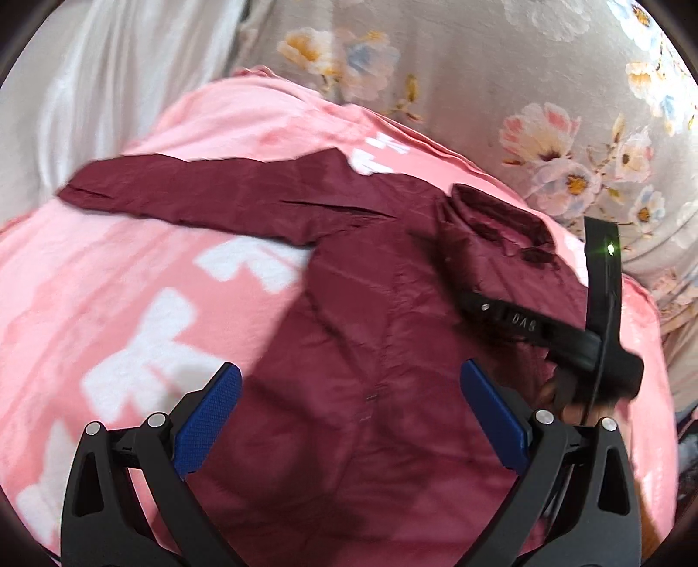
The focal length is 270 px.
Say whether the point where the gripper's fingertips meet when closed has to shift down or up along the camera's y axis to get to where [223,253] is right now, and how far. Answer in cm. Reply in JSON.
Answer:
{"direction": "up", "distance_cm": 6.2}

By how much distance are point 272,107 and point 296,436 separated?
1.700 feet

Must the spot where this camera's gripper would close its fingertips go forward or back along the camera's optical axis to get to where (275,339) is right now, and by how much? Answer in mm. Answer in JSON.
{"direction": "forward", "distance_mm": 44}

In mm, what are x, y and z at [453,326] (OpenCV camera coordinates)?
(95, 39, 228)

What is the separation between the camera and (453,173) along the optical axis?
54.7 cm

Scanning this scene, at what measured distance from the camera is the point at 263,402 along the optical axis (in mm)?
143

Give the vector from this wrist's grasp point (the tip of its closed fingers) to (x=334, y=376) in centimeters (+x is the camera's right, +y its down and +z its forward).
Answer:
(-0.9, 2.6, 3.6)

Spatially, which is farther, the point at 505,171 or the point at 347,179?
the point at 505,171

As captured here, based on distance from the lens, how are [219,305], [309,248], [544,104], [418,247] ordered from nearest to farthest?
1. [219,305]
2. [309,248]
3. [418,247]
4. [544,104]

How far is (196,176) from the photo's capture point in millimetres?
290

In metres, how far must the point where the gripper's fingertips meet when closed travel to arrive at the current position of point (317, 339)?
0.055

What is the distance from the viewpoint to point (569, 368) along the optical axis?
5.09 inches

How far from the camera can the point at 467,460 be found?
137 millimetres

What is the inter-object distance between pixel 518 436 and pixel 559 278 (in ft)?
1.497

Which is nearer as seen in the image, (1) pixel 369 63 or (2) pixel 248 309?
(2) pixel 248 309

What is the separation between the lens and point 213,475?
0.327 ft

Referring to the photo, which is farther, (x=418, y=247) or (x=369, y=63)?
(x=369, y=63)

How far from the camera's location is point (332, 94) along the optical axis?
55.9 centimetres

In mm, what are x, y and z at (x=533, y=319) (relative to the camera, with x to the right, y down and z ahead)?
(120, 24, 144)

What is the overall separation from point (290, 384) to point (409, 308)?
124mm

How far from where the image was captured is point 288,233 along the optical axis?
258mm

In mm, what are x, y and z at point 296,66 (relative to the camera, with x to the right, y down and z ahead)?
(-130, -540, 500)

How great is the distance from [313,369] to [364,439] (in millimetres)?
55

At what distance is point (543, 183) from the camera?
0.516 metres

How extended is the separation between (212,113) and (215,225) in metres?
0.310

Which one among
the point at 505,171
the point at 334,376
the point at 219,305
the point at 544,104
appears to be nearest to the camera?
the point at 334,376

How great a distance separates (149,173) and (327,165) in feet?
0.814
